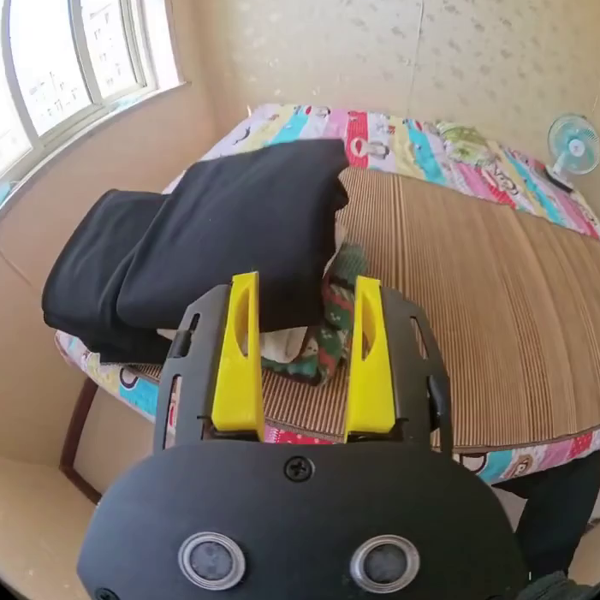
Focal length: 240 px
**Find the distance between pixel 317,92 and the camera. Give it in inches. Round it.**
42 in

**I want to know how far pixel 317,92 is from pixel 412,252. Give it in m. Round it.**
1.21 m

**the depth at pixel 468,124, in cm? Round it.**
99 cm

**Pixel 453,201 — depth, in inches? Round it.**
25 in

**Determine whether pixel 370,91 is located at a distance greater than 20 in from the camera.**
yes

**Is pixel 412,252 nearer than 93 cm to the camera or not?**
yes

